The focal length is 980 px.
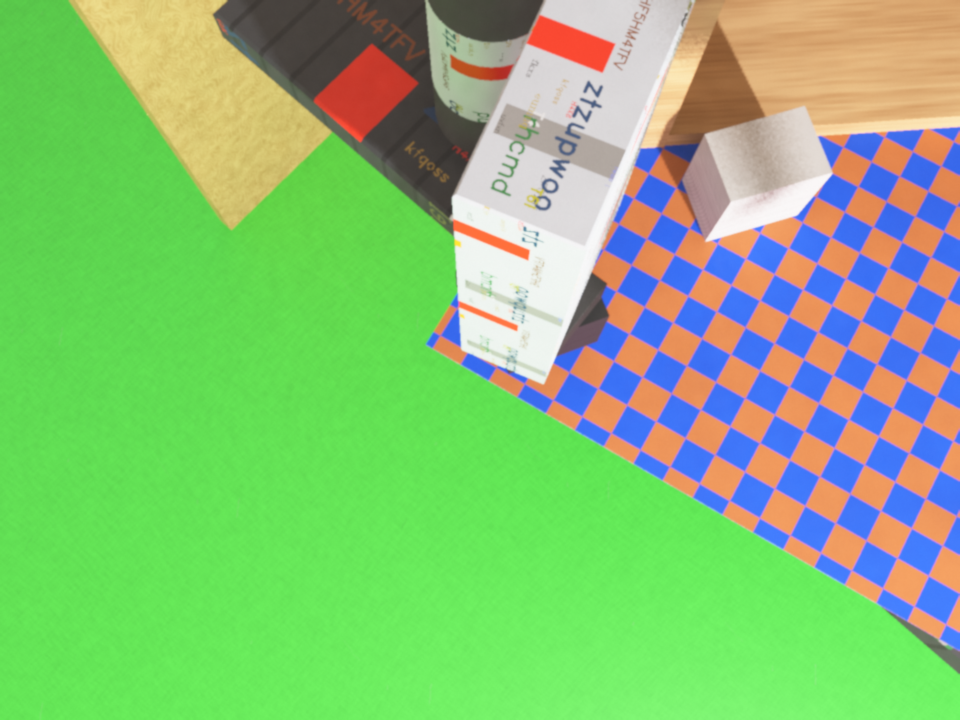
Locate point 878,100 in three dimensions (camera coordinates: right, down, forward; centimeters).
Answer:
(21.5, -14.0, 52.8)

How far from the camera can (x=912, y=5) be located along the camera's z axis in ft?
1.777

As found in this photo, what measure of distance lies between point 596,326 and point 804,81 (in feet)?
0.619

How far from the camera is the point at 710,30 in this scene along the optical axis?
16.71 inches

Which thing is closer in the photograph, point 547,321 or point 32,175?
point 547,321

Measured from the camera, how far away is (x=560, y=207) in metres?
0.264

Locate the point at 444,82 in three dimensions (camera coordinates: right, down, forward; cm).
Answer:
(-1.7, -13.5, 47.8)

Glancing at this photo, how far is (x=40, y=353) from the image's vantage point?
125.9cm

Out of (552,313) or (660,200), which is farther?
(660,200)

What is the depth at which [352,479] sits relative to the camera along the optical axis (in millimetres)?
1223

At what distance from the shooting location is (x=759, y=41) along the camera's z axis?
53.6cm

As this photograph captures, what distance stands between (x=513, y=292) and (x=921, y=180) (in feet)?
1.043

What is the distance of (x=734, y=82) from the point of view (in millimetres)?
530

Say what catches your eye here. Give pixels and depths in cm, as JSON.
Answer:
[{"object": "box", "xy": [556, 171], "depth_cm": 26.7}]

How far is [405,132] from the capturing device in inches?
21.25

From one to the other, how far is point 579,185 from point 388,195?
3.506ft

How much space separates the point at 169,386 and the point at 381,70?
80.4 centimetres
